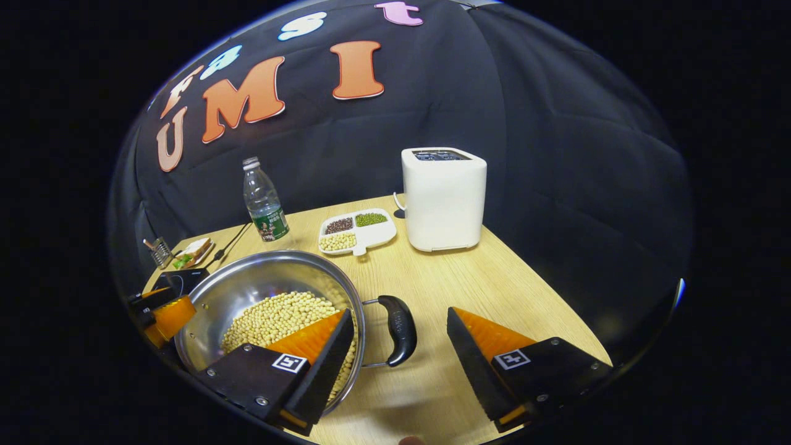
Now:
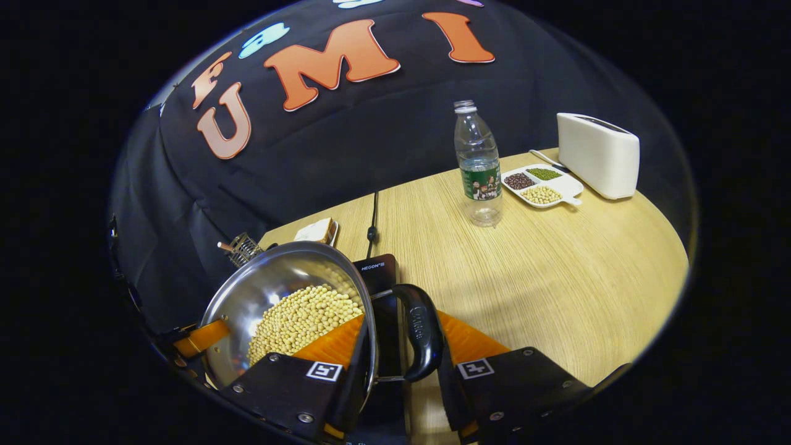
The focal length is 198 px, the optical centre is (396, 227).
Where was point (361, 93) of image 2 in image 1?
[252, 133]
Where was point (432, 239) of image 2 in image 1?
hidden
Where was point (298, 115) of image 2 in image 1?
[210, 147]
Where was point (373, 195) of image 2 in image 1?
[246, 224]
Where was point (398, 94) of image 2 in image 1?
[279, 136]
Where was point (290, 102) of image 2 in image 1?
[206, 135]
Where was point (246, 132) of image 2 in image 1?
[179, 153]
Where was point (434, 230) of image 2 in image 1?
hidden
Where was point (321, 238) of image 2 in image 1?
[194, 252]
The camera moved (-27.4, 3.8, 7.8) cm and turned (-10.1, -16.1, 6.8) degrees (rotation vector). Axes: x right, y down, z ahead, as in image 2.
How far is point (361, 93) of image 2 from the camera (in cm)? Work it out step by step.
In image 1: (252, 133)
Lens distortion: too large to triangulate
Estimated depth: about 41.1 cm
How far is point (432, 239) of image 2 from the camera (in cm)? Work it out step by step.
In image 1: hidden, so can't triangulate
Estimated depth: about 33.2 cm
